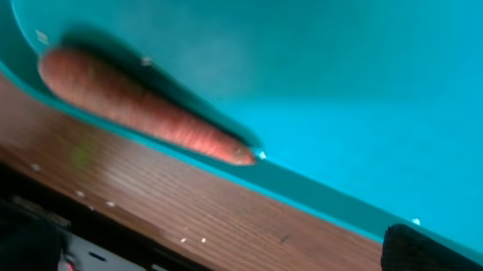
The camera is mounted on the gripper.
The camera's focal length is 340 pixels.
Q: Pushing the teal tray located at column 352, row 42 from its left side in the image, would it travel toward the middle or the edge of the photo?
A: the edge
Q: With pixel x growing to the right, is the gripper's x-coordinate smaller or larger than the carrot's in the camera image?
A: larger
